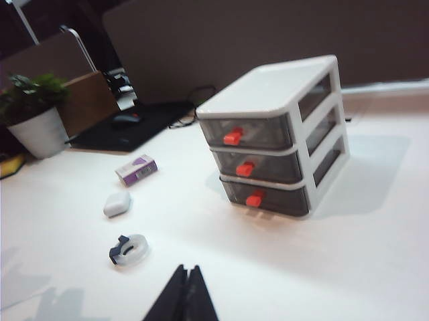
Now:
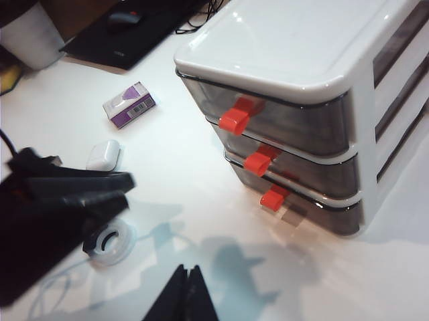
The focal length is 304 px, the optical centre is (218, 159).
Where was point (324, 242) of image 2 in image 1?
[289, 225]
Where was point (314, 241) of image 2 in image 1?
[282, 225]
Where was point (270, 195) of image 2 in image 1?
[252, 198]
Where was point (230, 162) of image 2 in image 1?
[225, 182]
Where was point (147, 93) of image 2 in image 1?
[153, 160]
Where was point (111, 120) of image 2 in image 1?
[123, 179]
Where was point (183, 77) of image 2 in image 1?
[201, 120]
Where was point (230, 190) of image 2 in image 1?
[223, 209]
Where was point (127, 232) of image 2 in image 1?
[145, 243]
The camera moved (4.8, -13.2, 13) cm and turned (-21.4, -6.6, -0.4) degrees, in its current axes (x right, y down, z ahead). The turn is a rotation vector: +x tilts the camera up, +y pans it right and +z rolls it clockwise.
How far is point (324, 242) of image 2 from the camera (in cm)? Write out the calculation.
Match in image 1: (289, 225)
Lens distortion: small
Without the rotation = (289, 225) rotated by (21.4, 6.6, 0.4) degrees = (326, 111)
Disparity in y = 111 − 242 = -131 px
Pixels from centre = 111 − 159 = -48 px
Depth = (focal length × move down − pixels from centre × move ahead) ÷ disparity = (304 × (-13.2) − (-48) × 13) ÷ (-131) = (-4012.8 − (-624)) ÷ (-131) = -3388.8 ÷ (-131) = 25.9 cm
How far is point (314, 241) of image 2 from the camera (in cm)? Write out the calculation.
Match in image 1: (282, 225)
Lens distortion: small
Without the rotation = (282, 225) rotated by (21.4, 6.6, 0.4) degrees = (319, 111)
Disparity in y = 111 − 241 = -130 px
Pixels from centre = 111 − 159 = -48 px
Depth = (focal length × move down − pixels from centre × move ahead) ÷ disparity = (304 × (-13.2) − (-48) × 13) ÷ (-130) = (-4012.8 − (-624)) ÷ (-130) = -3388.8 ÷ (-130) = 26.1 cm
